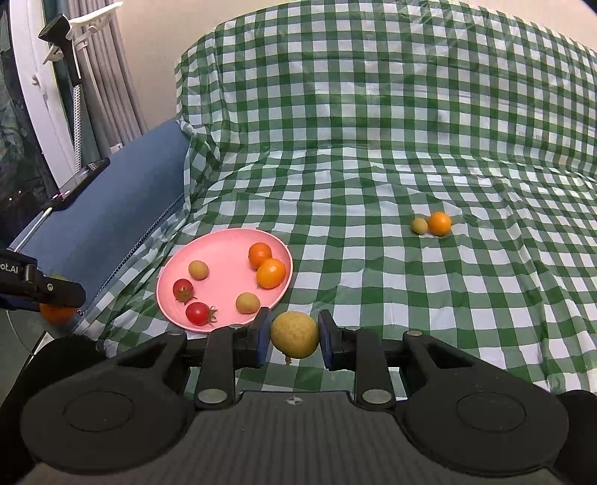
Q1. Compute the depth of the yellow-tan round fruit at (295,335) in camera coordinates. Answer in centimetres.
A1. 12.0 cm

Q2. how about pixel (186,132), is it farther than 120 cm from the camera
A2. no

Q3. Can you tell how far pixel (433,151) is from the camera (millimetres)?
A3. 606 mm

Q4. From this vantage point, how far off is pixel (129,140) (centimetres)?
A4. 90.0 cm

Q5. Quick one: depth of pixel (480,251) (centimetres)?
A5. 36.7 cm

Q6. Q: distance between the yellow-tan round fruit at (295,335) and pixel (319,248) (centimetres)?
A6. 31.3 cm

